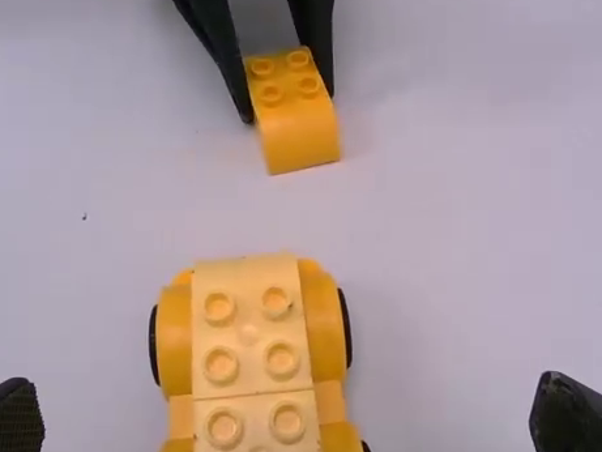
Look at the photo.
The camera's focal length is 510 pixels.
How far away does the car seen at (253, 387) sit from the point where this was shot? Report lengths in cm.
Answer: 13.3
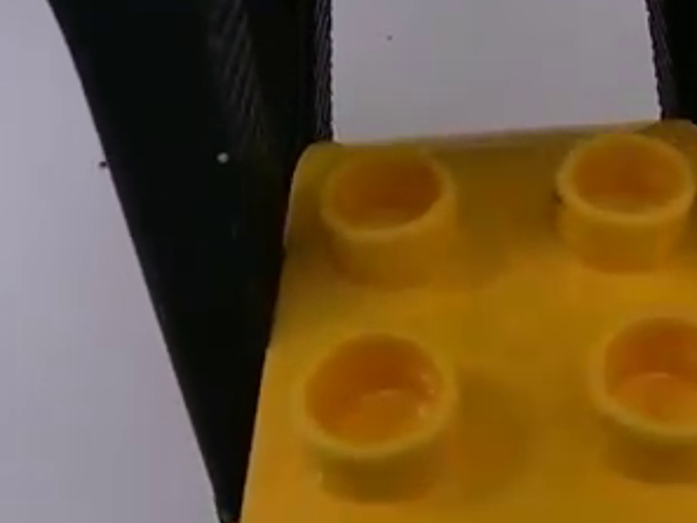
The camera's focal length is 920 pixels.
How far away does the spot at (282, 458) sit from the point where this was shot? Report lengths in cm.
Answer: 6.1
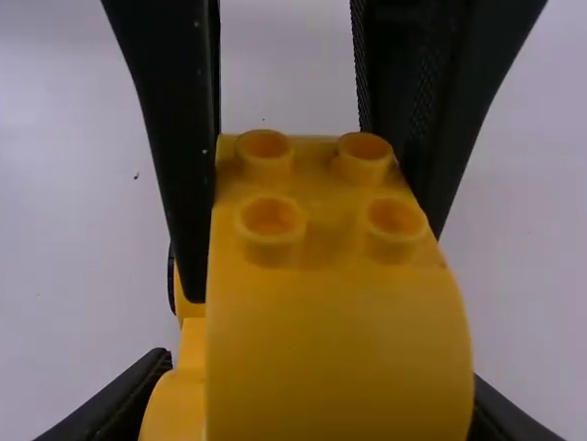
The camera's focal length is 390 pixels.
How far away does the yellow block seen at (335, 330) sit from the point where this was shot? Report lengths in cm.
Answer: 4.6
